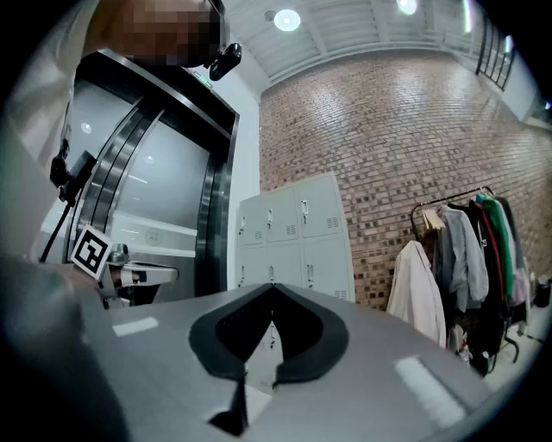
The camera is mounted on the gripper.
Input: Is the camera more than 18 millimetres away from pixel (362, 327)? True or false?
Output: true
